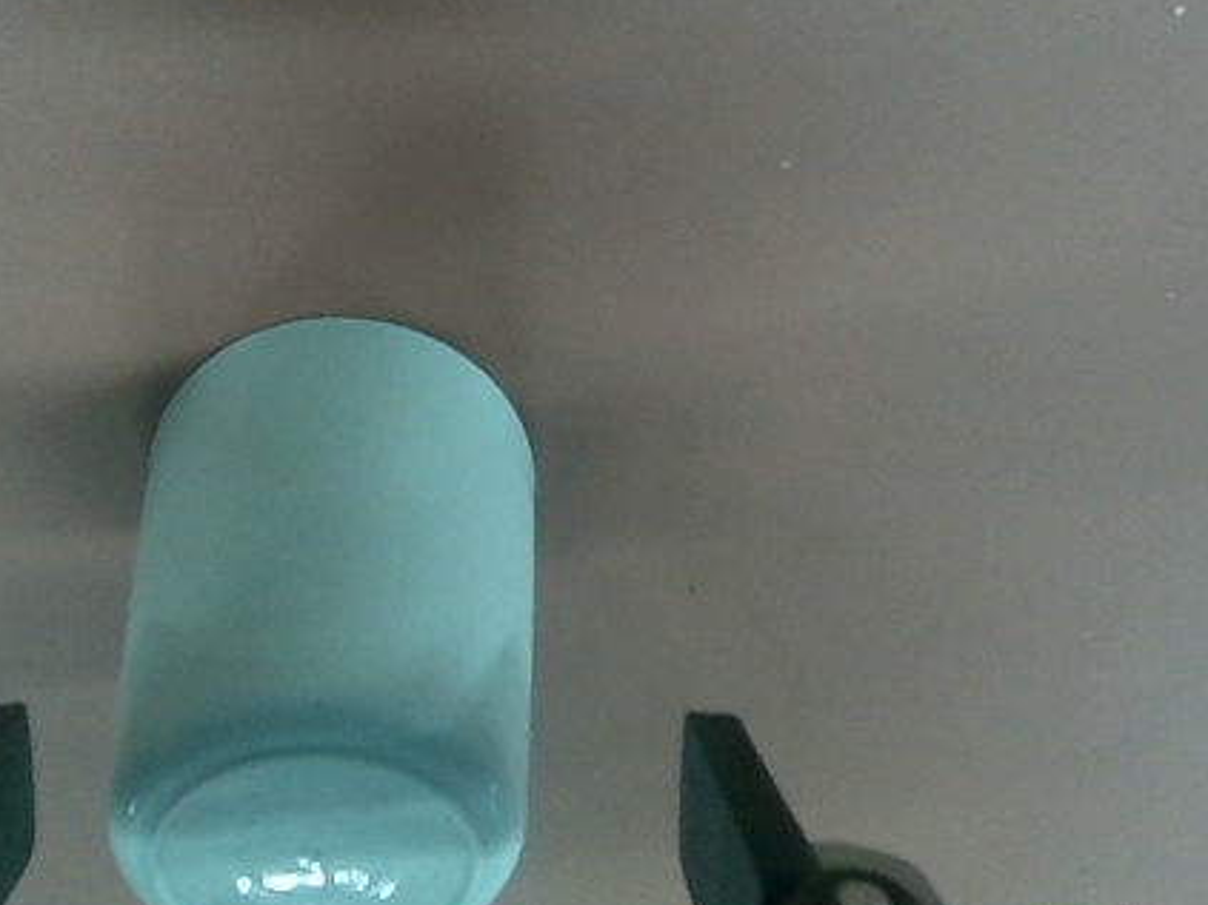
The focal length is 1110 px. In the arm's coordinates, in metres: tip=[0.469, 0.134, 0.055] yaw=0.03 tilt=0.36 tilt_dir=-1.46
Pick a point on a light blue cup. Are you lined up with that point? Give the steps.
Light blue cup: pixel (324, 737)
Where the gripper would land: (368, 737)
Error right in the image: about -0.004 m
Error up in the image: about 0.021 m
Image right, in the arm's axes = (cos(yaw), sin(yaw)) = (cos(0.03), sin(0.03)) = (1.000, 0.030)
Image up, in the arm's axes = (-sin(yaw), cos(yaw)) = (-0.030, 1.000)
Move = error right * image right + error up * image up = -0.004 * (1.000, 0.030) + 0.021 * (-0.030, 1.000) = (-0.005, 0.021) m
New position = tip + move = (0.469, 0.134) + (-0.005, 0.021) = (0.464, 0.155) m
Distance to move = sqrt((-0.005)^2 + 0.021^2) = 0.022 m
Lined up (within 0.02 m)? 0.022 >= 0.02, so no
